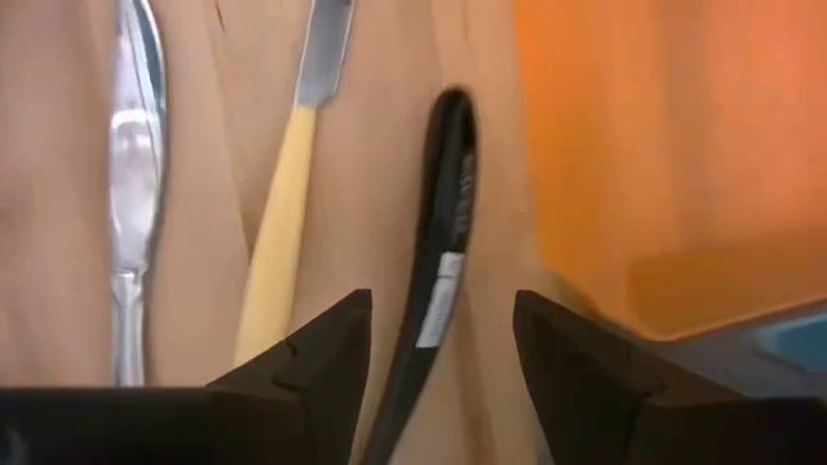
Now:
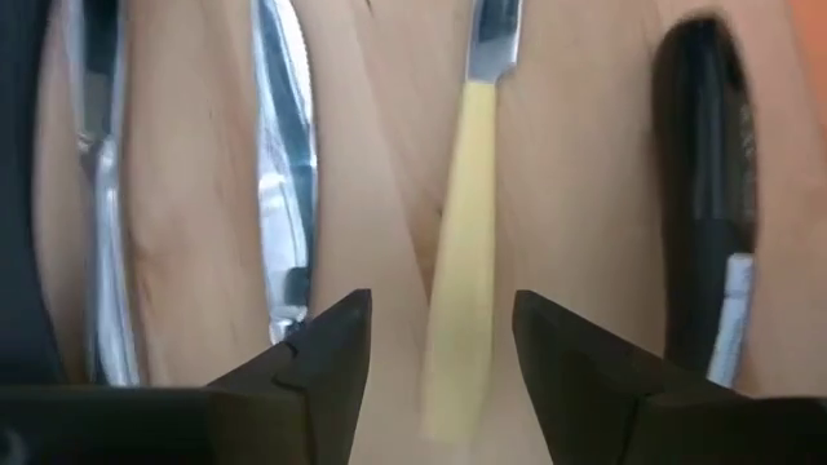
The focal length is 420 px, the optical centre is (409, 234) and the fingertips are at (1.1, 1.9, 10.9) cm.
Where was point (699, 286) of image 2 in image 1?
[424, 270]
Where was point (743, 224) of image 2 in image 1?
[454, 233]
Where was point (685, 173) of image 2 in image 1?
[429, 195]
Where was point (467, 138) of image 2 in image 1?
[289, 147]
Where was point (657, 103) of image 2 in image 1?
[427, 141]
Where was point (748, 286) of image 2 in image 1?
[453, 272]
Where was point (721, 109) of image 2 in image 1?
[456, 154]
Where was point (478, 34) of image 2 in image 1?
[310, 71]
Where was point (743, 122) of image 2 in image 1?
[464, 167]
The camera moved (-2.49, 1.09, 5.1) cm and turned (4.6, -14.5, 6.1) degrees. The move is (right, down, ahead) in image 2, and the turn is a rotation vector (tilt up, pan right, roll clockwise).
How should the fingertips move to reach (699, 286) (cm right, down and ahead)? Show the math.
In image 1: (424, 270)
Lens distortion: small
Corrected for the turn = (424, 270) rotated by (-4.6, 14.5, -6.1) degrees = (540, 299)
Disparity in x = 540 − 699 = -159 px
Pixels from centre = 540 − 409 = 131 px
Depth = (focal length × move right − pixels from centre × move ahead) / disparity = (420 × (-2.49) − 131 × 5.1) / (-159) = (-1045.8 − 668.1) / (-159) = -1713.9 / (-159) = 10.8 cm
Right of the camera = (x − centre x) × depth / focal length = (699 − 409) × 10.8 / 420 = 7.5 cm
Down from the camera = (y − centre y) × depth / focal length = (286 − 234) × 10.8 / 420 = 1.3 cm
From the fingertips = (right, down, depth) − fingertips = (7.5, 1.3, 10.8) − (1.1, 1.9, 10.9) = (6.4, -0.6, -0.1) cm
Between the fingers? no
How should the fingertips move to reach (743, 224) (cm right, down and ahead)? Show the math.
In image 1: (454, 233)
Lens distortion: small
Corrected for the turn = (454, 233) rotated by (-4.6, 14.5, -6.1) degrees = (569, 257)
Disparity in x = 569 − 743 = -174 px
Pixels from centre = 569 − 409 = 160 px
Depth = (focal length × move right − pixels from centre × move ahead) / disparity = (420 × (-2.49) − 160 × 5.1) / (-174) = (-1045.8 − 816) / (-174) = -1861.8 / (-174) = 10.7 cm
Right of the camera = (x − centre x) × depth / focal length = (743 − 409) × 10.7 / 420 = 8.5 cm
Down from the camera = (y − centre y) × depth / focal length = (224 − 234) × 10.7 / 420 = -0.3 cm
From the fingertips = (right, down, depth) − fingertips = (8.5, -0.3, 10.7) − (1.1, 1.9, 10.9) = (7.4, -2.2, -0.2) cm
Between the fingers? no
